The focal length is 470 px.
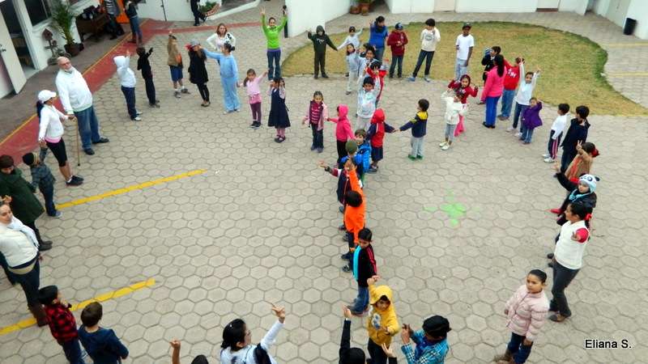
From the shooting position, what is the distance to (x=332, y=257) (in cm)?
731

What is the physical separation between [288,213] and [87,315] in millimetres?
4194

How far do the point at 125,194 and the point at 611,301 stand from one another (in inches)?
319

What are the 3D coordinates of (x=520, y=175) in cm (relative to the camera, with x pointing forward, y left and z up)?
(926, -385, 12)

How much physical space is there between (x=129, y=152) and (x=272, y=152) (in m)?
3.06

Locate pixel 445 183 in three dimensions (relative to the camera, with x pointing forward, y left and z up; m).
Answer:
(9.08, -2.33, -0.02)

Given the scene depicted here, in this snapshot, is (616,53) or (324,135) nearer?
(324,135)

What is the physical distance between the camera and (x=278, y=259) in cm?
728

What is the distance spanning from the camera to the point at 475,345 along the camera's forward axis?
591 cm

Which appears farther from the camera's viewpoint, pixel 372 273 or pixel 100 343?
pixel 372 273

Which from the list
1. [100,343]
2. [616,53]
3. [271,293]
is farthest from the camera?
[616,53]

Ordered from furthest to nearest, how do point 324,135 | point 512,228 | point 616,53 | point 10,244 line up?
point 616,53 → point 324,135 → point 512,228 → point 10,244

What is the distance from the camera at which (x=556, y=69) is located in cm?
1409

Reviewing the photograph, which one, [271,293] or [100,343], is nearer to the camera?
[100,343]

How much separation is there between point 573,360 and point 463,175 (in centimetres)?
426

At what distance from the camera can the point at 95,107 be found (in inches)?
471

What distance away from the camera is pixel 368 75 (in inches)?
423

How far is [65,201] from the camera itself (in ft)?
28.2

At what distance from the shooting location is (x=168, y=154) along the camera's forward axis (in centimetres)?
1003

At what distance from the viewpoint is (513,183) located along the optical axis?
905 cm

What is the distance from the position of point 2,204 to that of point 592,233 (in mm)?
8657

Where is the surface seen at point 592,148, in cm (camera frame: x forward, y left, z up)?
(724, -412, 52)

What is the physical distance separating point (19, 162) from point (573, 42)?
16847 millimetres
